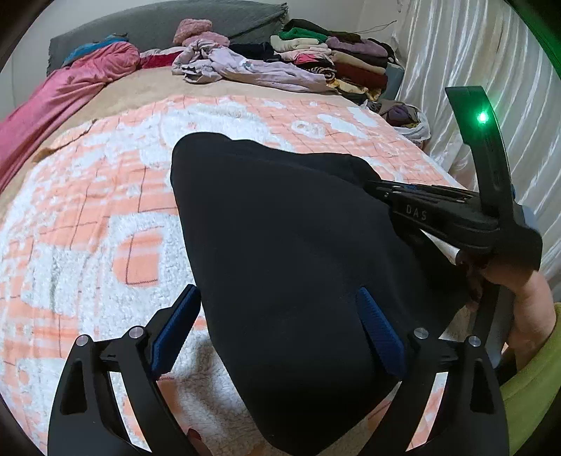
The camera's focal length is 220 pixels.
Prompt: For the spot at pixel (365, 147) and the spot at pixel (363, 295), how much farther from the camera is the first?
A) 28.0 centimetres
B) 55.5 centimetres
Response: A

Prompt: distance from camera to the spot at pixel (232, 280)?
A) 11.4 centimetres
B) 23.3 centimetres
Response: A

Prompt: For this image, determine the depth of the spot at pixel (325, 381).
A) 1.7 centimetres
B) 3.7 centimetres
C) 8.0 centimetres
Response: C

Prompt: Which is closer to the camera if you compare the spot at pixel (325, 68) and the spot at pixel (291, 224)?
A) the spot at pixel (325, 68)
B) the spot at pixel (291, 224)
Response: B

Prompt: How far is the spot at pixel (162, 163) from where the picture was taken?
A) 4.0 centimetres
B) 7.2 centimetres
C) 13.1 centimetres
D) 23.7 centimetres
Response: D

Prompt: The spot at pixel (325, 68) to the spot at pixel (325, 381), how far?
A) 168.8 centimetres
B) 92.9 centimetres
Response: A

